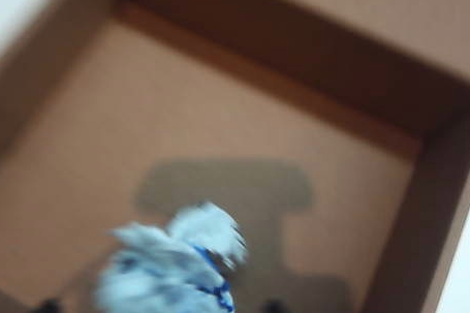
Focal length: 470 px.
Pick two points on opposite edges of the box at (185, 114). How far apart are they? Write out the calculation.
True size ≈ 20.6 cm
Opposite edges: (11, 48), (463, 220)
Size in the image = √((463 - 11)² + (220 - 48)²) = 484 px
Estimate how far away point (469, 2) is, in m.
0.221
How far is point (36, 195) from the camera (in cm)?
24.2
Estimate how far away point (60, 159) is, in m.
0.249
